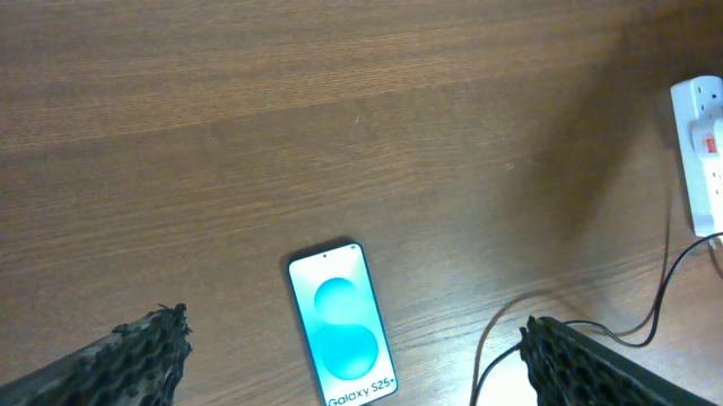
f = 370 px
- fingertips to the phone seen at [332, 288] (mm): 261
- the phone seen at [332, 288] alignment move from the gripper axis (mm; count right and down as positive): -28, 154
